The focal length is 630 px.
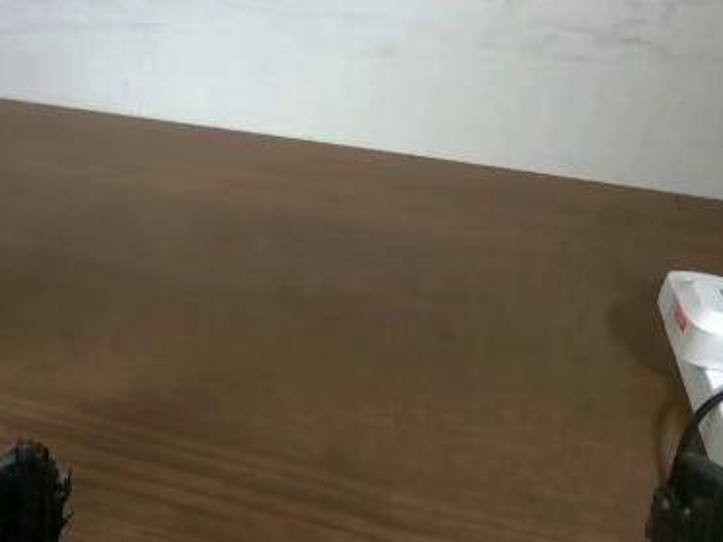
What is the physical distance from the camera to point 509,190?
0.585 metres

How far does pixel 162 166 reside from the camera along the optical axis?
1.864 ft

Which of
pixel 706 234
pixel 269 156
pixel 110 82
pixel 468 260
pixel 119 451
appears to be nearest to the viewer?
pixel 119 451

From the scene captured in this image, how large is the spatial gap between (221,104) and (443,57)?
230 millimetres

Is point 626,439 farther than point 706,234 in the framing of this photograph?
No

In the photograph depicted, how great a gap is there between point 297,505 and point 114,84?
52.3 cm

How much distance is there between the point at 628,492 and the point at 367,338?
16.3cm

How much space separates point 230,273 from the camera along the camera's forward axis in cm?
43.6

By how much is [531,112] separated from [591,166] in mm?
82

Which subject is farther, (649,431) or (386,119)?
(386,119)

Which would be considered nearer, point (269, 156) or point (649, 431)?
point (649, 431)

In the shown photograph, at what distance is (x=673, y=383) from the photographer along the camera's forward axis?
14.76 inches

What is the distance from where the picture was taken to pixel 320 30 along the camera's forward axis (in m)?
0.588

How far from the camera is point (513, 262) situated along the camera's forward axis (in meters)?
0.477

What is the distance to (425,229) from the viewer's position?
20.10 inches

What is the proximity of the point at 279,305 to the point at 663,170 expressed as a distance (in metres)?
0.409

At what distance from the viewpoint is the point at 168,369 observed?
0.353 m

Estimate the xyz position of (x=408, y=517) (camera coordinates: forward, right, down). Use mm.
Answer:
(287, 21, 110)

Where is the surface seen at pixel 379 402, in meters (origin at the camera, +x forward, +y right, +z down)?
(0.345, 0.010, 0.071)

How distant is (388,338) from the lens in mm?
390

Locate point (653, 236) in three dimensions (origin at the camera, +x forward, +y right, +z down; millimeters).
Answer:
(529, 246, -29)

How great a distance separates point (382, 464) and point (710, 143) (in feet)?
1.530

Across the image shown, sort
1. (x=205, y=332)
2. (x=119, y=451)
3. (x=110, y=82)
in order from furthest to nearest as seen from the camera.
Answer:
(x=110, y=82)
(x=205, y=332)
(x=119, y=451)
